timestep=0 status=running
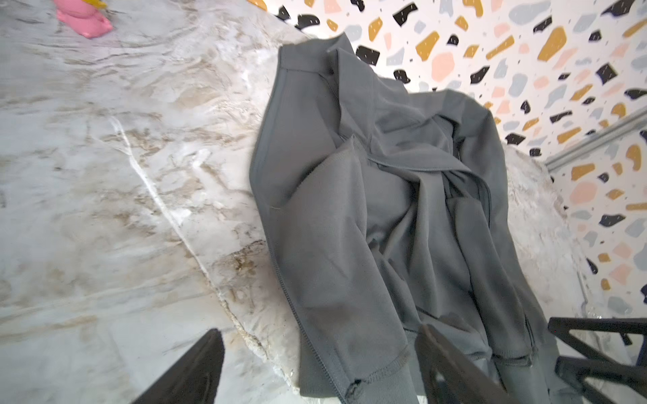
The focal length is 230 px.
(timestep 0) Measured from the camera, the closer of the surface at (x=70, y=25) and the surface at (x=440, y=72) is the surface at (x=70, y=25).
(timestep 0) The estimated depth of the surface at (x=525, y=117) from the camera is 60.5 cm.
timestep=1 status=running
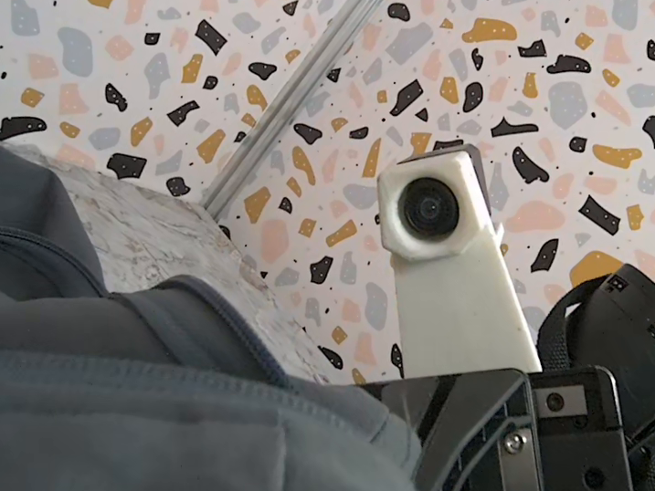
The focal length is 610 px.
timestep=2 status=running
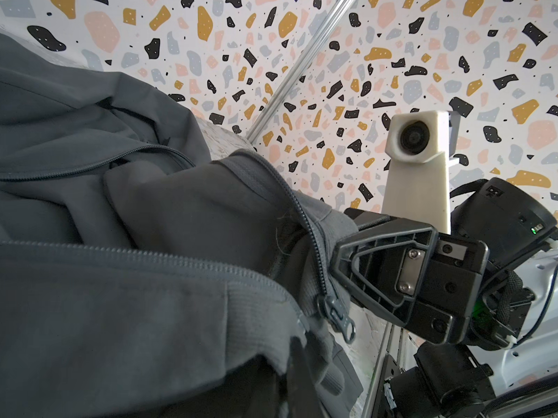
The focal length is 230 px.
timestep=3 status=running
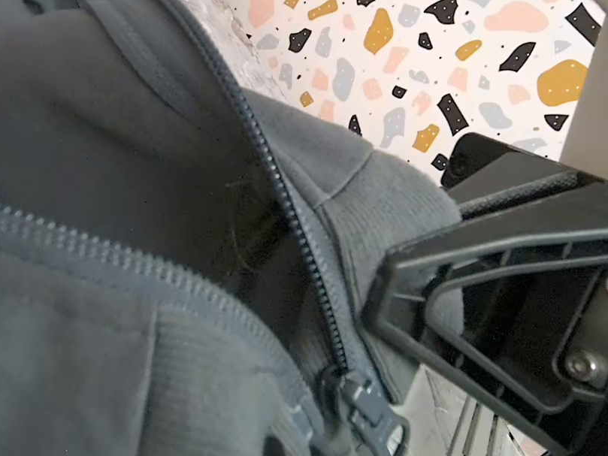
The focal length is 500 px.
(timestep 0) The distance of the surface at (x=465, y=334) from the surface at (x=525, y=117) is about 63.6 cm.
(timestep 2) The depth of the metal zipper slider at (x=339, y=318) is 11.2 cm.
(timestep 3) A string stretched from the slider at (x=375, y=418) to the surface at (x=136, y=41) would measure 9.6 cm.
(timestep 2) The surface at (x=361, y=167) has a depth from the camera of 74.0 cm.
